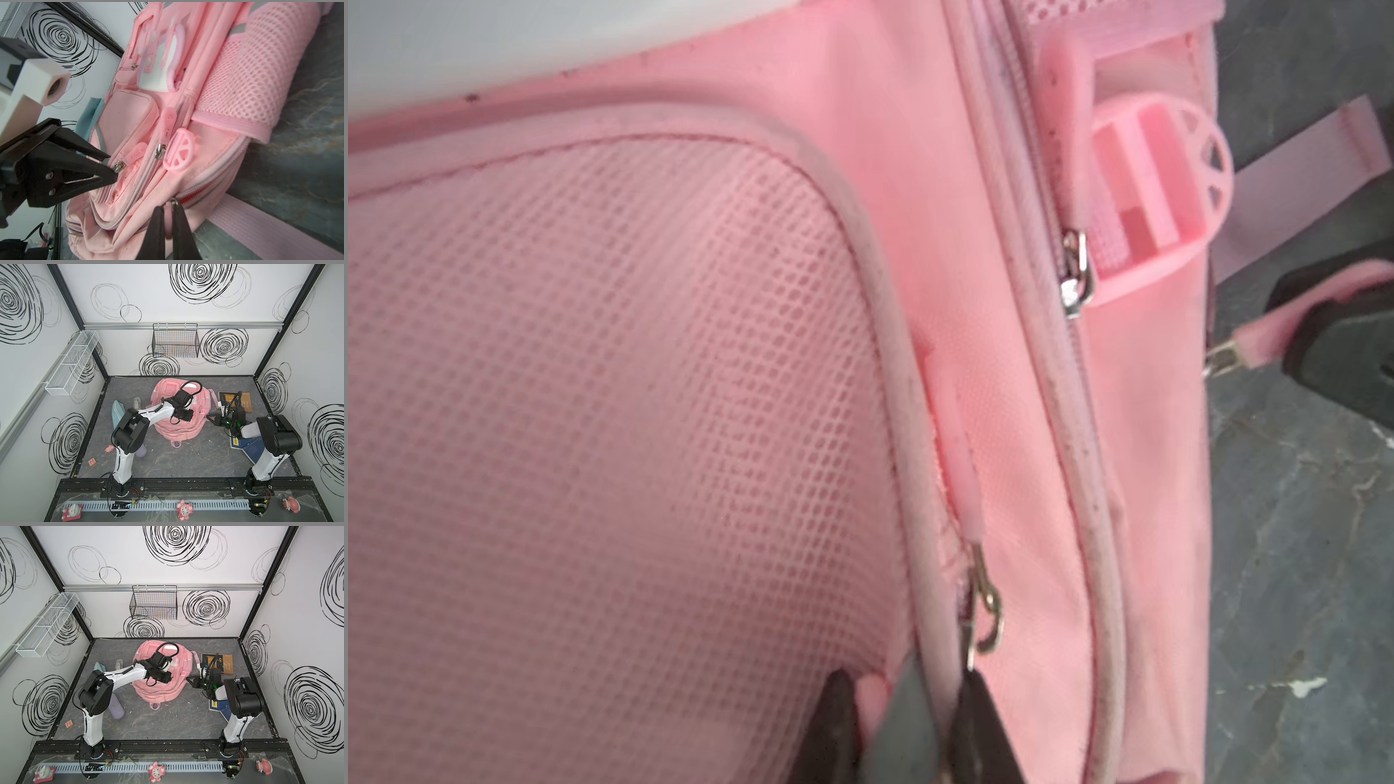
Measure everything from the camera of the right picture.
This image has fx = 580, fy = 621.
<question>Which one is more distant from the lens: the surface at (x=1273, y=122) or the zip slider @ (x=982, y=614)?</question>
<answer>the surface at (x=1273, y=122)</answer>
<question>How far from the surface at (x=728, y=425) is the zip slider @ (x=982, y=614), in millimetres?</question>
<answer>56 millimetres</answer>
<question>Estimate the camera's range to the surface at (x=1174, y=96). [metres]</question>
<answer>0.113 metres</answer>
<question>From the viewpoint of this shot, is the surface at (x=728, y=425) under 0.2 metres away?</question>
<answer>yep</answer>
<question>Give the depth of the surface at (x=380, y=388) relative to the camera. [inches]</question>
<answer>3.4 inches</answer>
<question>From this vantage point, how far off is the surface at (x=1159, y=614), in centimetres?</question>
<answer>12.2 centimetres</answer>
